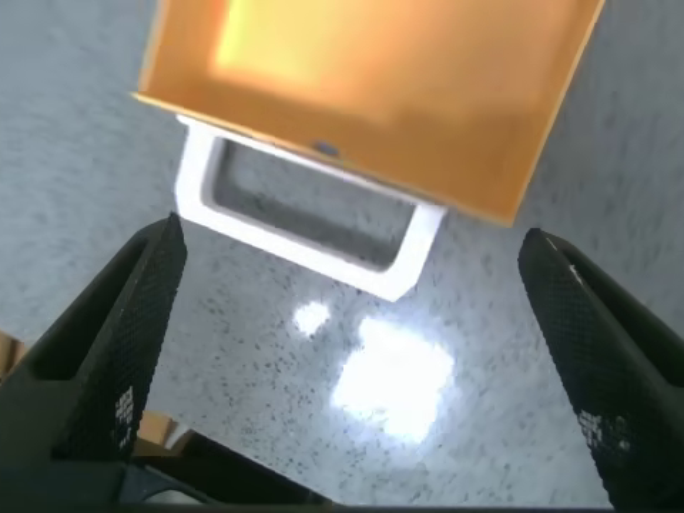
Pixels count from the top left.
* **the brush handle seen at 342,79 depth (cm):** brush handle not visible
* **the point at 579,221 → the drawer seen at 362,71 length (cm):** 14.7
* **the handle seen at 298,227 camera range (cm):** 29.0
